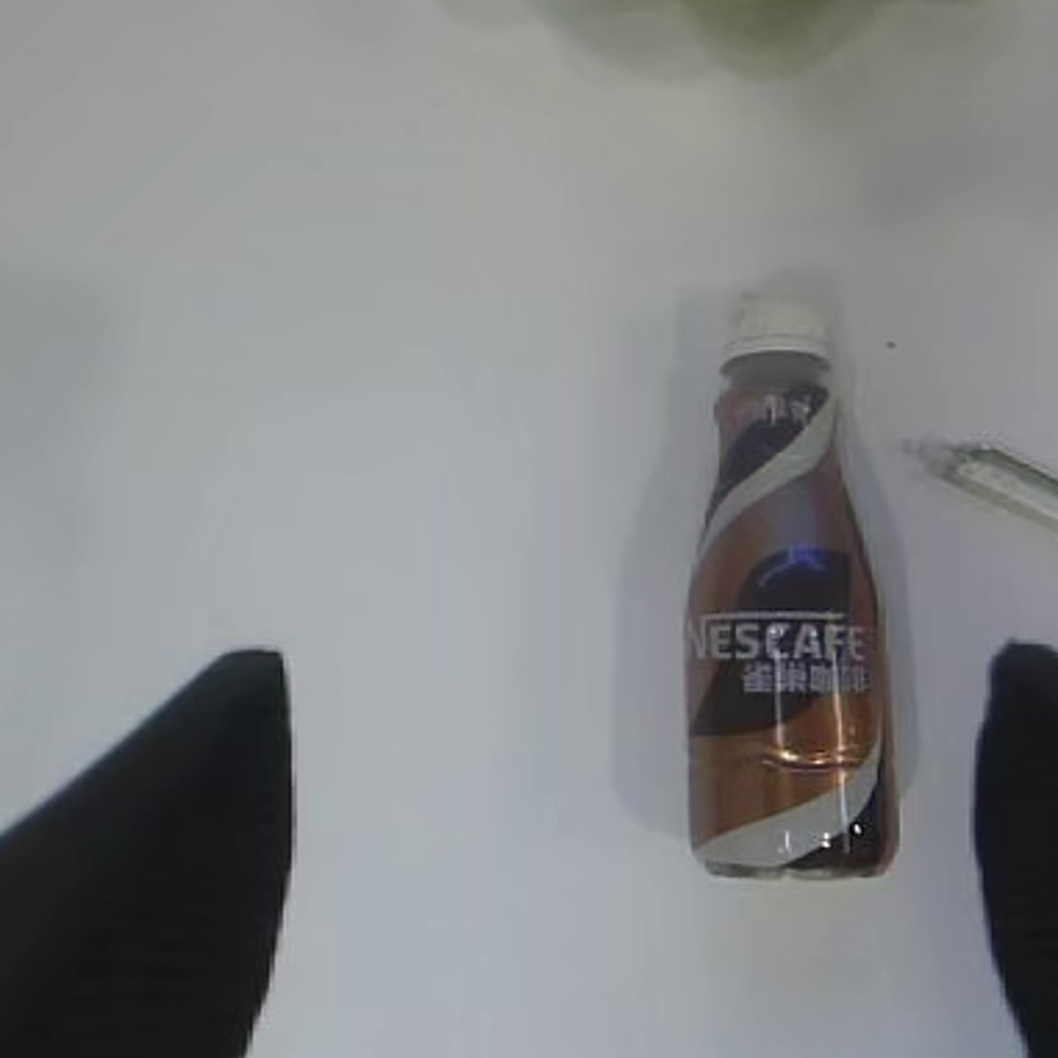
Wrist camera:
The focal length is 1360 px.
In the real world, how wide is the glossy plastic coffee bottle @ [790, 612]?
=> 5.4 centimetres
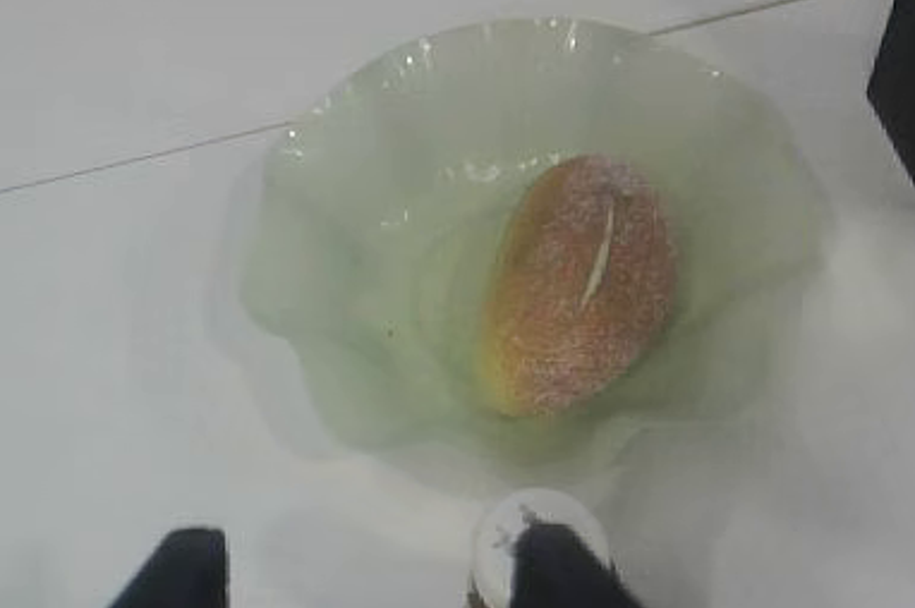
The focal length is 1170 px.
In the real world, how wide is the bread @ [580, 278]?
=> 6.7 centimetres
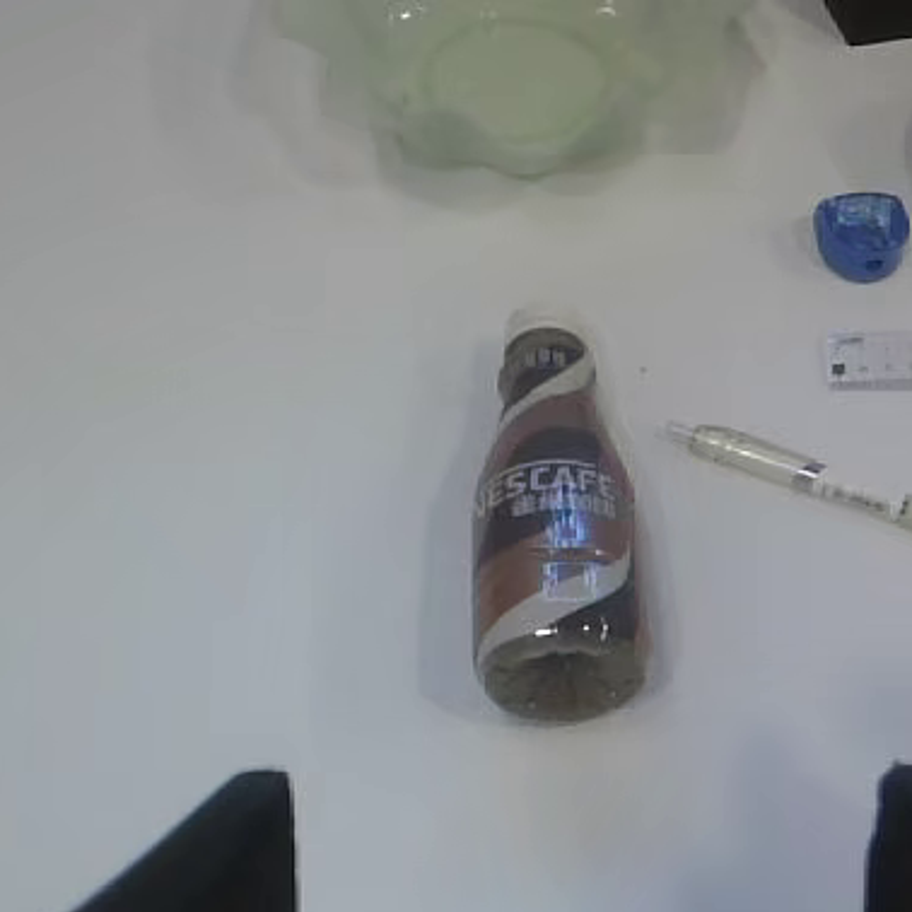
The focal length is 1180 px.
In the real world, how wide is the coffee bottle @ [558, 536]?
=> 5.5 centimetres
